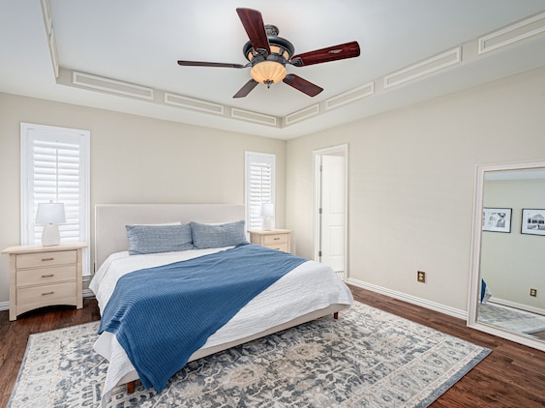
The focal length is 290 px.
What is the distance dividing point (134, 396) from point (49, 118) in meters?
3.36

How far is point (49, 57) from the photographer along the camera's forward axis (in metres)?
2.50

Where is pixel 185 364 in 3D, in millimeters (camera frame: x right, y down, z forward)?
(-644, 1187, 2108)

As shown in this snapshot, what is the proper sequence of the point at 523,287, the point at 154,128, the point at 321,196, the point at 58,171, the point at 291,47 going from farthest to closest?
the point at 321,196 → the point at 154,128 → the point at 58,171 → the point at 523,287 → the point at 291,47

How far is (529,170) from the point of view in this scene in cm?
276

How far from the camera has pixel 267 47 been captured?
2078 millimetres

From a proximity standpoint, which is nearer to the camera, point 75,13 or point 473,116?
point 75,13

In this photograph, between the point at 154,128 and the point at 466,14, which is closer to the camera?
the point at 466,14

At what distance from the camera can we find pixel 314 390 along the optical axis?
6.51 ft

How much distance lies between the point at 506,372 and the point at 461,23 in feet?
9.10

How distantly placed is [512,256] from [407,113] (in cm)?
198

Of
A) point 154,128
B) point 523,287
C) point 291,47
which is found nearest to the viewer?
point 291,47

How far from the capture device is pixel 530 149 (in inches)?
109

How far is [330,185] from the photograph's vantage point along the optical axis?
5225mm

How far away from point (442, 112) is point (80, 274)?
4589mm

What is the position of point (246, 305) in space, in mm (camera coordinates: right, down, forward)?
(-217, 824, 2347)

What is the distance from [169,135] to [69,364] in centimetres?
313

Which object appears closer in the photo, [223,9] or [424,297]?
[223,9]

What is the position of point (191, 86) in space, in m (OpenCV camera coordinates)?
(-1.02, -1.47, 3.59)

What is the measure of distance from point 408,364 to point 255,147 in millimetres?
4014

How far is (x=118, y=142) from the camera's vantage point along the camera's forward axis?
12.9 ft

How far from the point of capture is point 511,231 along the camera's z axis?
2.88 metres

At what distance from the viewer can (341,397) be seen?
1917mm
